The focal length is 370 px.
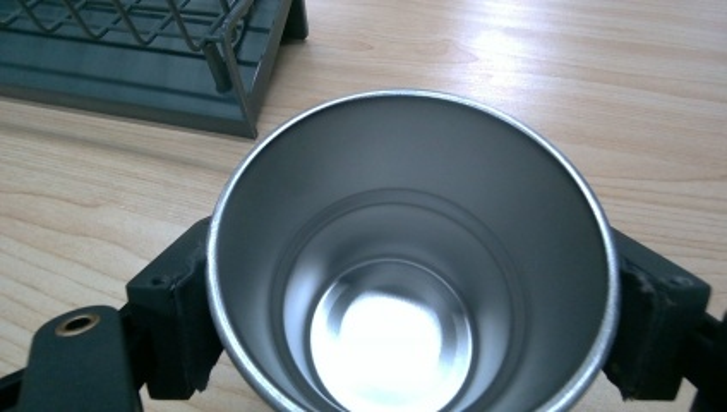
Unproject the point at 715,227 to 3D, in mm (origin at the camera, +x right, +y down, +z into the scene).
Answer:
(157, 10, 165)

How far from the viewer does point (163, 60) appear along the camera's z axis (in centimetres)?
20.5

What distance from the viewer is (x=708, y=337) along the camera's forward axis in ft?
0.20

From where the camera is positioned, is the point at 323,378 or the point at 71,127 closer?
the point at 323,378

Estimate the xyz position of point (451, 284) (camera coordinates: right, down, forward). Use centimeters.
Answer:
(2.7, 2.4, 11.5)

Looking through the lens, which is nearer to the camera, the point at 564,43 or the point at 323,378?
the point at 323,378

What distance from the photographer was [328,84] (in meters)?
0.23

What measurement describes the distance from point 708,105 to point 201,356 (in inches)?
10.82

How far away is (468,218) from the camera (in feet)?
0.32

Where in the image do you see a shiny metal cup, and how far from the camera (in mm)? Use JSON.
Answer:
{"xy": [410, 258], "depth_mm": 119}

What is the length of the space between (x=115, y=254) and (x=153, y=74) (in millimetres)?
101

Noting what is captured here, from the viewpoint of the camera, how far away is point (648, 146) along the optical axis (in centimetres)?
19.1

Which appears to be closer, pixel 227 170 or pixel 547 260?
pixel 547 260

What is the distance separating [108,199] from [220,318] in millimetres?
161

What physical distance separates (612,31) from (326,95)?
19.7 centimetres

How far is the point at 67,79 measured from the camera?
20.8 centimetres

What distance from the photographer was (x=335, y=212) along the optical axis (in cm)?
10.0

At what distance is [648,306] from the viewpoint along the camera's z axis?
0.06 meters
